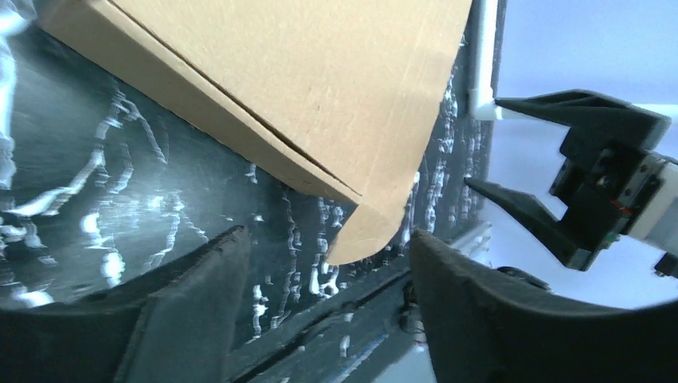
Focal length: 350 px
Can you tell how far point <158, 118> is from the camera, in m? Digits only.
0.188

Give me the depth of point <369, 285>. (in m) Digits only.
0.400

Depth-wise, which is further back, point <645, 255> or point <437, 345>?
point <645, 255>

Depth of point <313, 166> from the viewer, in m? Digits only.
0.197

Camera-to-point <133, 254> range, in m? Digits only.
0.188

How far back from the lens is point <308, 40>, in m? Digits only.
0.180

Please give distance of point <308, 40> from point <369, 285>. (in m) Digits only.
0.294

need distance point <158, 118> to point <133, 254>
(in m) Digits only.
0.076

